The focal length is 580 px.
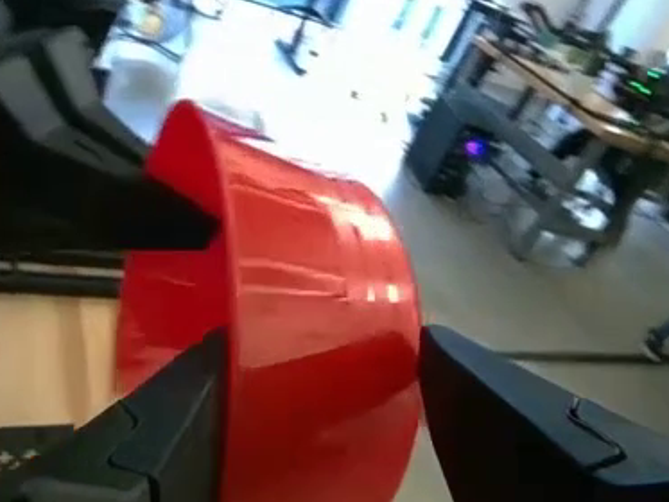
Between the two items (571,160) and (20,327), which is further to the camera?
(571,160)

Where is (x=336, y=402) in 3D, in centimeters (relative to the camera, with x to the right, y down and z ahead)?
(0.0, 2.7, 10.4)

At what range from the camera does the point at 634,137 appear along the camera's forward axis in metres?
2.975

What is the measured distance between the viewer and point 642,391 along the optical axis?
9.114ft

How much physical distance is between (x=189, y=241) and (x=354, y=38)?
491.5 cm

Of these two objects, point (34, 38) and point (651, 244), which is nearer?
point (34, 38)

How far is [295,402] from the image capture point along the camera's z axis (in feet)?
0.324

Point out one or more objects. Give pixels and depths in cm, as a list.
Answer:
- bowl (289, 370): 9.8 cm

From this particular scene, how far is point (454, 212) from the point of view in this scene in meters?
3.642

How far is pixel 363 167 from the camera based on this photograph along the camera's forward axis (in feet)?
12.065

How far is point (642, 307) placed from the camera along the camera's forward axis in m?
3.564

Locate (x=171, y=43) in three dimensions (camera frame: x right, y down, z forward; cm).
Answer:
(-113.4, -143.5, 399.5)

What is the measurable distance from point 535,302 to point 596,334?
1.109ft

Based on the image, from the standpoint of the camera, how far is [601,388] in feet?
8.747

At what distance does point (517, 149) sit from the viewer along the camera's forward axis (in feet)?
11.682

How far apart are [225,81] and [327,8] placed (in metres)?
1.276

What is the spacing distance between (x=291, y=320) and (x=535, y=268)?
11.586 ft

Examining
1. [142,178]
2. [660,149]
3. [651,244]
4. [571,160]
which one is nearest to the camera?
[142,178]
